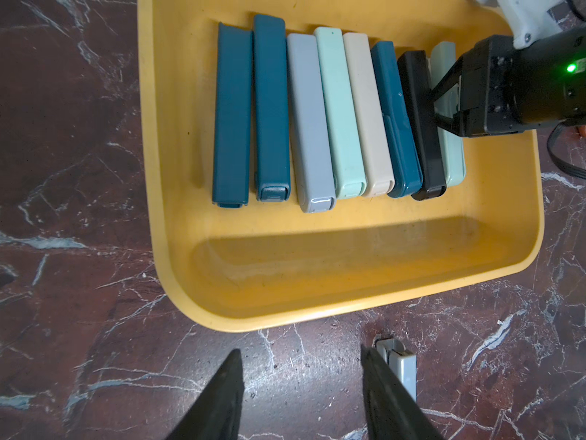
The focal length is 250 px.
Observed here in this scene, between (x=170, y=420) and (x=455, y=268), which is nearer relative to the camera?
(x=170, y=420)

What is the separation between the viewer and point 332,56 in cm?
21.7

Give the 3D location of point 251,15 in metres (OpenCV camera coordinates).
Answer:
(-0.036, -0.165, 0.213)

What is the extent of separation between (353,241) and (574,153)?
1.437 feet

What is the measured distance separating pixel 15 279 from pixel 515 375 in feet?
1.76

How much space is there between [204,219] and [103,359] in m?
0.12

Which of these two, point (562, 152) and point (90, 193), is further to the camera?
point (562, 152)

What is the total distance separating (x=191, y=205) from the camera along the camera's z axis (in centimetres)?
20.8

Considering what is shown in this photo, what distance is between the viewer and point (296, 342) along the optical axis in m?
0.24

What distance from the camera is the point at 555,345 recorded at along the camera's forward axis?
347mm

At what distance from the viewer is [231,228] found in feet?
0.72

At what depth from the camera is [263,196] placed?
20.4 centimetres

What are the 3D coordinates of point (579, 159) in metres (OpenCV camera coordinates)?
(0.473, -0.094, 0.387)

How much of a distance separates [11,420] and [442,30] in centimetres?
47.2

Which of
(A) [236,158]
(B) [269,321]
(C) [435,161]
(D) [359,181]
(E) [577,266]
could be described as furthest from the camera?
(E) [577,266]

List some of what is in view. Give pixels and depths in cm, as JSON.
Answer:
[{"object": "pale green bar", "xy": [454, 163], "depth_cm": 25.0}, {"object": "storage box", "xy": [294, 314], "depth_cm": 16.1}]

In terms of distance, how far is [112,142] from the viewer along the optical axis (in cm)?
20.0

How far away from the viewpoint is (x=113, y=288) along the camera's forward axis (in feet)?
0.64
